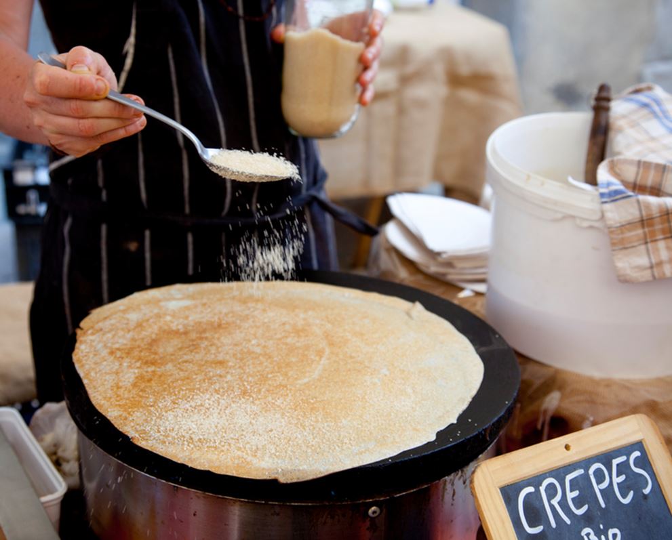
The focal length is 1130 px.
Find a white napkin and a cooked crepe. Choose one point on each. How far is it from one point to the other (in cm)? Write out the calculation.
White napkin: pixel (443, 223), depth ~ 141.6 cm
Cooked crepe: pixel (273, 377), depth ~ 98.0 cm
Gap across the image ~ 24.1 cm
Depth gap = 141.6 - 98.0 = 43.6 cm
Total distance = sqrt(gap across the image**2 + depth gap**2) = sqrt(24.1**2 + 43.6**2) = 49.8 cm
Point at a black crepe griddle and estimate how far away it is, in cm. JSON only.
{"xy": [357, 478], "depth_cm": 86.5}
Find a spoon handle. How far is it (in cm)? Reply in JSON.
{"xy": [132, 104], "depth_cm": 92.9}
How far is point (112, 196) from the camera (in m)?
1.173
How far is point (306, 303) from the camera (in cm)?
113.0
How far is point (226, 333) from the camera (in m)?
1.057
